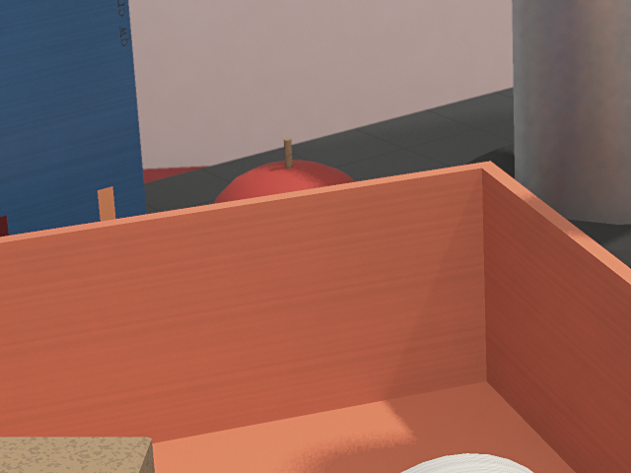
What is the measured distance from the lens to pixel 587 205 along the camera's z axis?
0.686 m

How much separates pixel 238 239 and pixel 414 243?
57 millimetres

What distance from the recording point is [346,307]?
624 mm

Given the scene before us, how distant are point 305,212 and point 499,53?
9.486ft

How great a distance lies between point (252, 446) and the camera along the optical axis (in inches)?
24.17

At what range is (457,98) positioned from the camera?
3496 mm

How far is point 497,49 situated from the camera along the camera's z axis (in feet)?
11.368

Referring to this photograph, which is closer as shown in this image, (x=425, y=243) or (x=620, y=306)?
(x=620, y=306)

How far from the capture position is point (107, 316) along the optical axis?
60.1cm

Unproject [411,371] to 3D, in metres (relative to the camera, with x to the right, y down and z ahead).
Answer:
(0.030, 0.042, 0.639)

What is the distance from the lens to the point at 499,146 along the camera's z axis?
875mm

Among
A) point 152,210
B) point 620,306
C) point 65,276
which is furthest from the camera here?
point 152,210

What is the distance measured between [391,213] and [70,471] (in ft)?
0.767

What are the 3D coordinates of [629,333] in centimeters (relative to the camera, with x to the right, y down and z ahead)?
(8.3, 2.6, 53.6)

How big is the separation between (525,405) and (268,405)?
7.9 centimetres

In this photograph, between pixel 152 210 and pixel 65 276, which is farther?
pixel 152 210

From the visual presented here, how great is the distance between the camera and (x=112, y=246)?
0.594 metres

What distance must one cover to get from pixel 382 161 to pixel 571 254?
11.98 inches

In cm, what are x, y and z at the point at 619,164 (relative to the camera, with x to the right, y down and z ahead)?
(10.1, -2.4, 67.6)

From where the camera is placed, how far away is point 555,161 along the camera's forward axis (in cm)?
68.8

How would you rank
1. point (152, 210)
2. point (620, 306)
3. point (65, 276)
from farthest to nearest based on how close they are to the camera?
1. point (152, 210)
2. point (65, 276)
3. point (620, 306)

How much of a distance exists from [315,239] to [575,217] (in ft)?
0.381

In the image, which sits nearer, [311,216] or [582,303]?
[582,303]
